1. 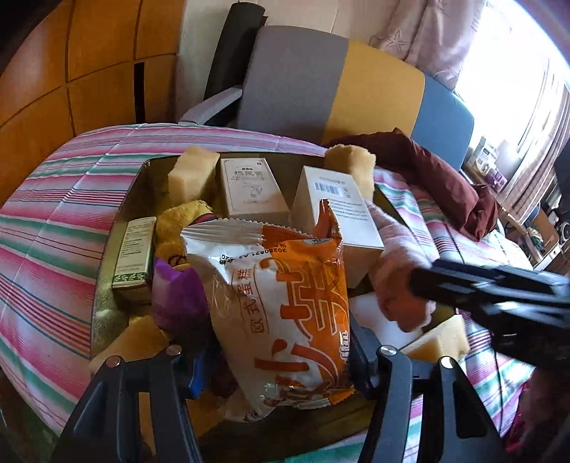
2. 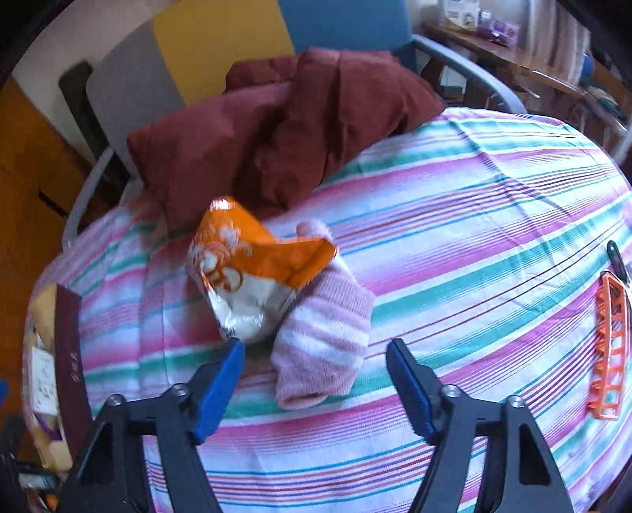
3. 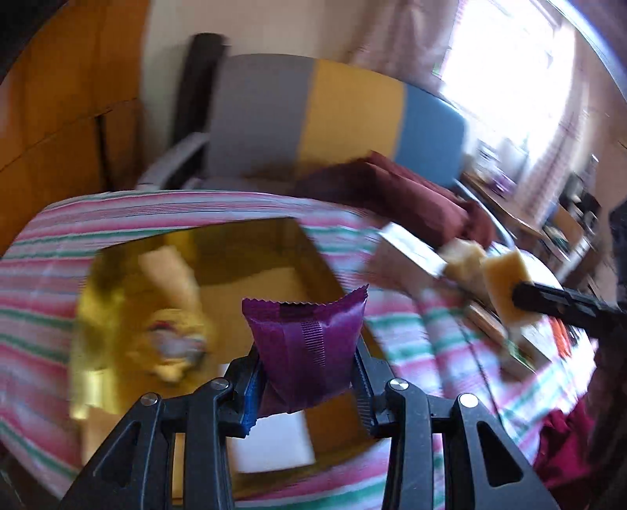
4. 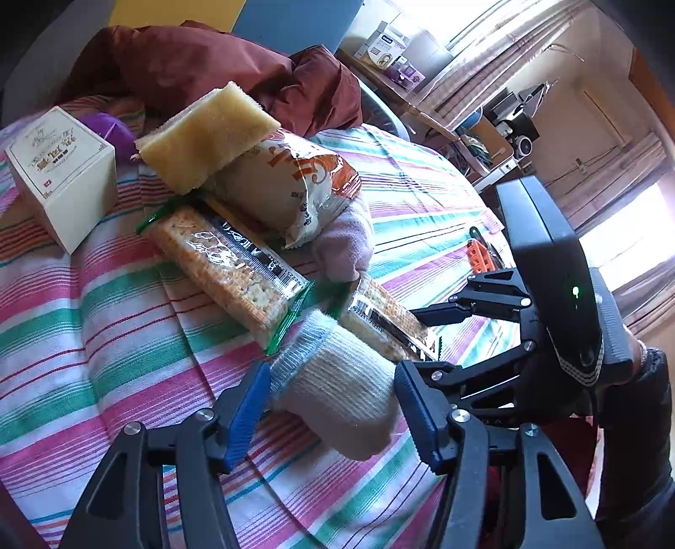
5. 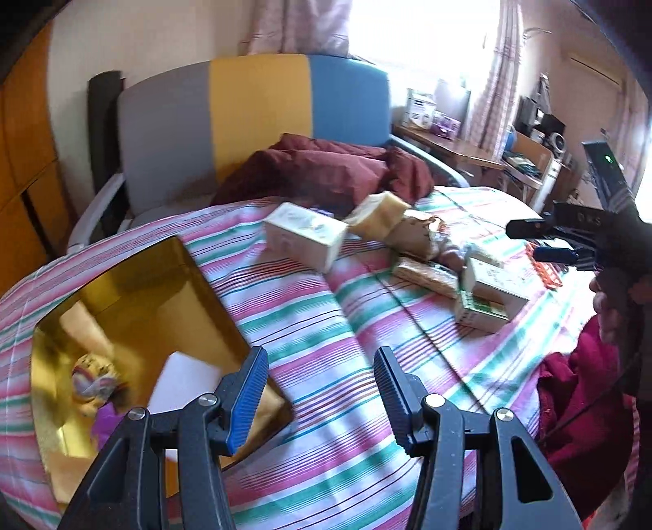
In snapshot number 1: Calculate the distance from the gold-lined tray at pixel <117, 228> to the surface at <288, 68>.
roughly 82.8 centimeters

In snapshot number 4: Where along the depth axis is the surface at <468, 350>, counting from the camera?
roughly 27.6 centimeters

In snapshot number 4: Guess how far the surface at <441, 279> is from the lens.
roughly 31.1 centimeters

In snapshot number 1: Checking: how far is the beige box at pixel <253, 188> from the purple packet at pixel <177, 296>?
roughly 11.3 centimeters

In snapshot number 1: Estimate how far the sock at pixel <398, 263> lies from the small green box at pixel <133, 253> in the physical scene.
roughly 19.9 centimeters

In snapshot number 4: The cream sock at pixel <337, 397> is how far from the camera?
roughly 10.9 centimeters

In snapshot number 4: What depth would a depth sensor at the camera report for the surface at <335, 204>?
roughly 18.3 centimeters

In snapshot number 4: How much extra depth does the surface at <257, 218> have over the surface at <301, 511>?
roughly 5.3 centimeters

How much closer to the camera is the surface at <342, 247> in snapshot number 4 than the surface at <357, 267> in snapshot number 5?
15.3 centimeters

